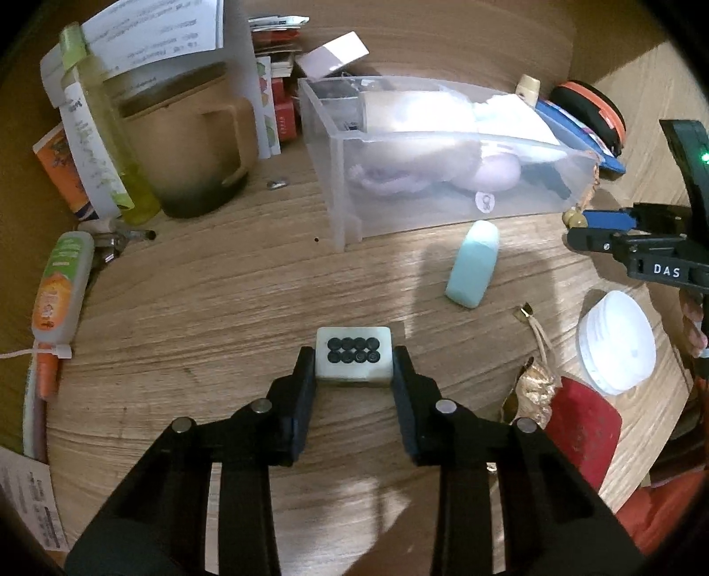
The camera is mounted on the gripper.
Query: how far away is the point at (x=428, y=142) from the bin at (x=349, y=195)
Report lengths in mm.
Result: 50
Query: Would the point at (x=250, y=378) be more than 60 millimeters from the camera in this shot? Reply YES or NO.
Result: YES.
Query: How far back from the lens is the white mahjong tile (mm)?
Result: 113
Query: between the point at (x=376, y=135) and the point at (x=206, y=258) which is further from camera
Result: point at (x=206, y=258)
